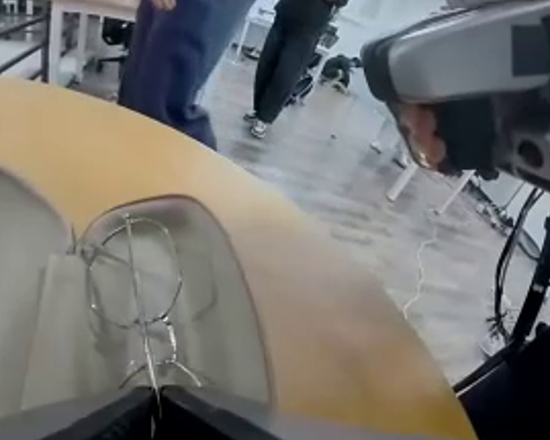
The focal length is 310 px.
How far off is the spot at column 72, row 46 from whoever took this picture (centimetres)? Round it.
I'd say 230 centimetres.
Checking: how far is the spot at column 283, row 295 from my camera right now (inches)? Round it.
Around 8 inches.
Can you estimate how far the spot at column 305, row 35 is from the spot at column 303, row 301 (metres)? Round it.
It comes to 2.31 metres.
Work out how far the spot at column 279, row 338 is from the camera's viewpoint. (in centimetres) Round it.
The depth is 18 centimetres.
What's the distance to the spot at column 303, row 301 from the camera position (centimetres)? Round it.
I'd estimate 21 centimetres.
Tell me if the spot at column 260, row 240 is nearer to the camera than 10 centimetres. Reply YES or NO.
NO
